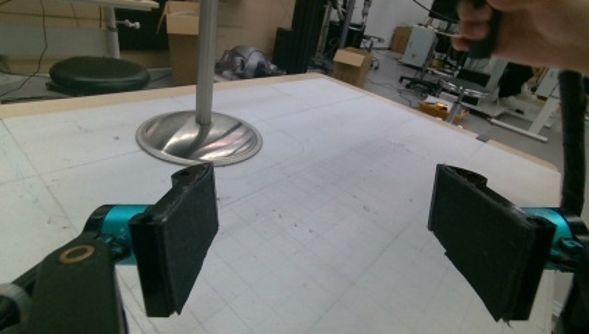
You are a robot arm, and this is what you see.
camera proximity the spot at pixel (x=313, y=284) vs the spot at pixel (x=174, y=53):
The spot at pixel (x=313, y=284)
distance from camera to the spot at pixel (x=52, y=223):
0.217m
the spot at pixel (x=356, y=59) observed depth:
2.649m
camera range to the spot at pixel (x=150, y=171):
0.292m
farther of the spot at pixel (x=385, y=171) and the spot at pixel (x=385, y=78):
The spot at pixel (x=385, y=78)
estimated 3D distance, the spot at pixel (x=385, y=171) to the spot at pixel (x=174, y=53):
1.934m
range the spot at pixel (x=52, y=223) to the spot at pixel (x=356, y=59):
2.722m
